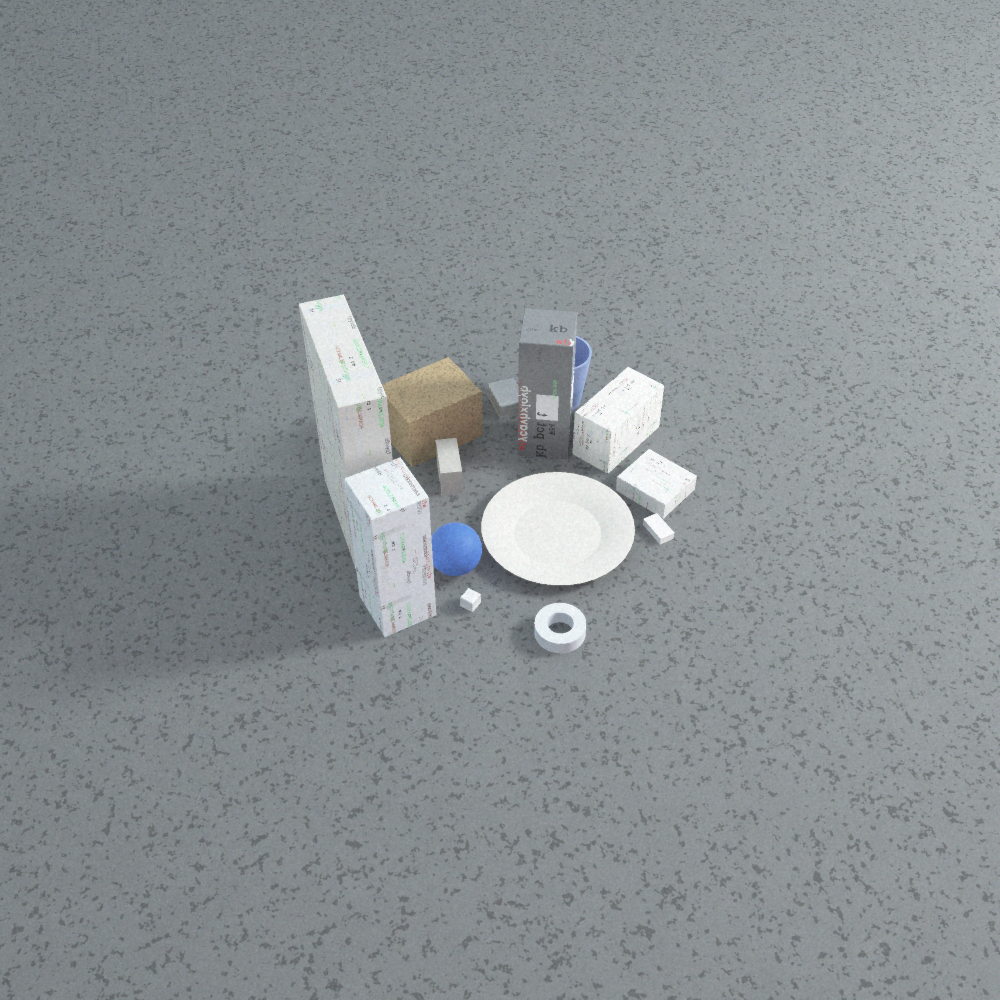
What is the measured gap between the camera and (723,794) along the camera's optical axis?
1347mm

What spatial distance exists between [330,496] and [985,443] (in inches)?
35.50

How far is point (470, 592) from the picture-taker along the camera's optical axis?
1.520 m

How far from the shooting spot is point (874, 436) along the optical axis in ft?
5.690

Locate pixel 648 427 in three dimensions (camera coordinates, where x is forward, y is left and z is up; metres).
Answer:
(1.719, -0.205, 0.100)

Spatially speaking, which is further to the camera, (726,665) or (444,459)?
(444,459)

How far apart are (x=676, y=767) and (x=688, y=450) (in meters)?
0.505

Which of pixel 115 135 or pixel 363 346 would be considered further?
pixel 115 135

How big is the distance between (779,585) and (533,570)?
30.6 centimetres

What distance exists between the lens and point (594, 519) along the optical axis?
162.2cm

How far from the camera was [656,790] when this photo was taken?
135.1 cm

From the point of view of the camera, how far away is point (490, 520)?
1.607 m

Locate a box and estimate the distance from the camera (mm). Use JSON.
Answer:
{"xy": [392, 545], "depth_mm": 1391}

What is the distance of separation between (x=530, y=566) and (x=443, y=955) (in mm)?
502

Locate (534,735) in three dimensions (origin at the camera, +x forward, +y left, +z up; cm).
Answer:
(140.0, -3.9, -26.4)

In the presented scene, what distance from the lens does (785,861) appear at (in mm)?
1293

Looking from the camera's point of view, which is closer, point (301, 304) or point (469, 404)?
point (301, 304)

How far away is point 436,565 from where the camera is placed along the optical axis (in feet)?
5.028
